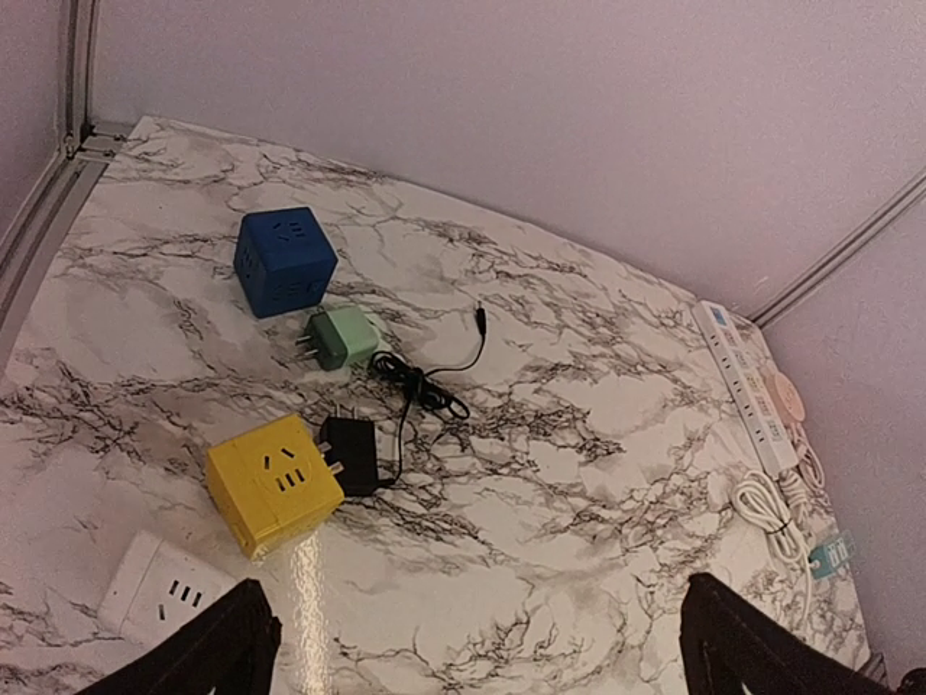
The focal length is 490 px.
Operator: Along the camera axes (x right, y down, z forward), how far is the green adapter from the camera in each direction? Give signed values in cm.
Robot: (-9.9, -1.5, 35.6)
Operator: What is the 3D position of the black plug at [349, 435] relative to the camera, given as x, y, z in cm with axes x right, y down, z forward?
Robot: (-8.2, 5.2, 31.8)
